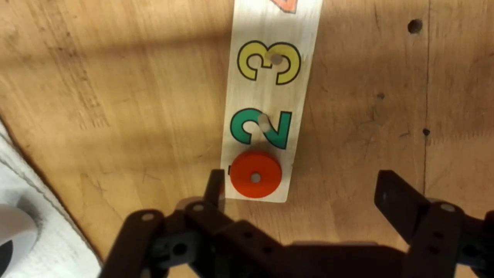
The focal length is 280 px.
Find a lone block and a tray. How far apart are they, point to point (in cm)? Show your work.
Lone block: pixel (256, 165), depth ≈ 20.0 cm
Tray: pixel (265, 96), depth ≈ 20.1 cm
Offset across the image ≈ 4.9 cm
Depth offset = 20.1 - 20.0 = 0.1 cm
Distance = √(offset across the image² + depth offset²) = √(4.9² + 0.1²) = 4.9 cm
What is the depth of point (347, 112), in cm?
20.7
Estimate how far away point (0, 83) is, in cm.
19.8
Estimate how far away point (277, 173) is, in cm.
20.2
